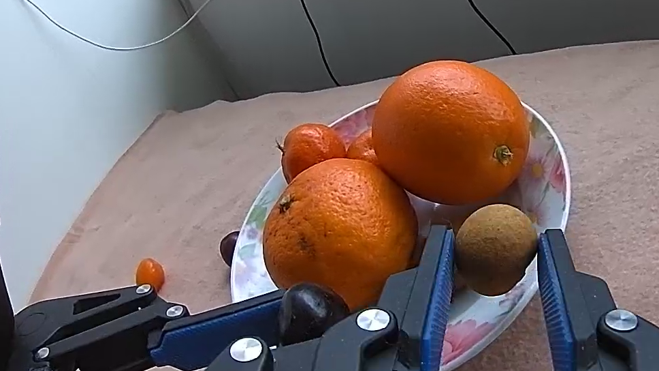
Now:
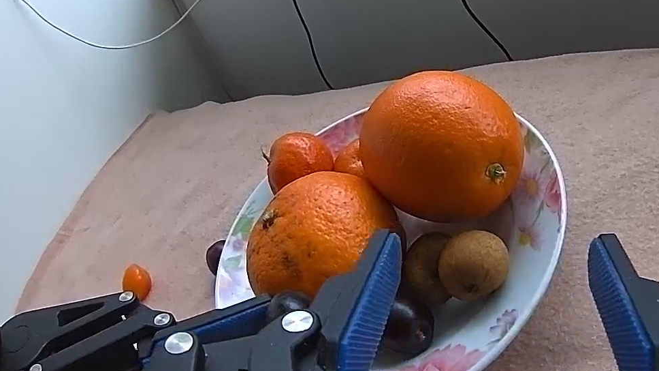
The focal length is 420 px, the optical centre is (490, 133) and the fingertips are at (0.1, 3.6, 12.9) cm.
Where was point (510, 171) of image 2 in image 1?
[516, 153]
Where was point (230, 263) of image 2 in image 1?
[245, 251]
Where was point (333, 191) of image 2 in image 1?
[347, 176]
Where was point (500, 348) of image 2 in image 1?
[507, 322]
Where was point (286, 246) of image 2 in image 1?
[303, 228]
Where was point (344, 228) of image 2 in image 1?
[358, 210]
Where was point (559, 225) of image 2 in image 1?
[564, 206]
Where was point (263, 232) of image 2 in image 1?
[280, 215]
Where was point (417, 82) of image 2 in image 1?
[427, 70]
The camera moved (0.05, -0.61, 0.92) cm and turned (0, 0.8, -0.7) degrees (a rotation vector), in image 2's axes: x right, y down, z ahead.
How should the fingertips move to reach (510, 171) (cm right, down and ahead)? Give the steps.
Match in image 1: (516, 153)
Lens distortion: small
With the camera's turn undone = (516, 153) rotated by (0, -0.8, 0.7) degrees = (510, 153)
Shift in y = 153 - 171 = -18 px
Pixels from centre = 153 - 133 = 20 px
Depth = (focal length × move down - pixels from centre × move ahead) / shift = (420 × (-0.61) - 20 × 0.92) / (-18) = (-256.2 - 18.4) / (-18) = -274.6 / (-18) = 15.3 cm
Right of the camera = (x - centre x) × depth / focal length = (510 - 490) × 15.3 / 420 = 0.7 cm
Down from the camera = (y - centre y) × depth / focal length = (171 - 133) × 15.3 / 420 = 1.4 cm
From the fingertips = (right, down, depth) - fingertips = (0.7, 1.4, 15.3) - (0.1, 3.6, 12.9) = (0.6, -2.2, 2.4) cm
Between the fingers? no
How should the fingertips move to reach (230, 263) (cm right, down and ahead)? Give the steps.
Match in image 1: (245, 251)
Lens distortion: too large to triangulate
Depth by eye ≈ 18.2 cm
Right of the camera ≈ -13.7 cm
Down from the camera ≈ 6.8 cm
From the fingertips = (right, down, depth) - fingertips = (-13.7, 6.8, 18.2) - (0.1, 3.6, 12.9) = (-13.8, 3.2, 5.3) cm
Between the fingers? no
